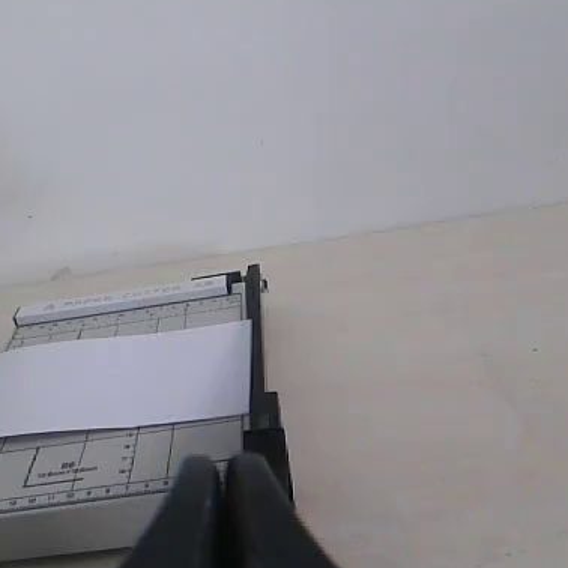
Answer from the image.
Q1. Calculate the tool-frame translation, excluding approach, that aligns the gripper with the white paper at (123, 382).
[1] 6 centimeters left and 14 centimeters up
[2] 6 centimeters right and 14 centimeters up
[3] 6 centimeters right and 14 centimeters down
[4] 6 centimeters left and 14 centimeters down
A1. [4] 6 centimeters left and 14 centimeters down

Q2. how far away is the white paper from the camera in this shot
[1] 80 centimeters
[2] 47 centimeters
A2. [2] 47 centimeters

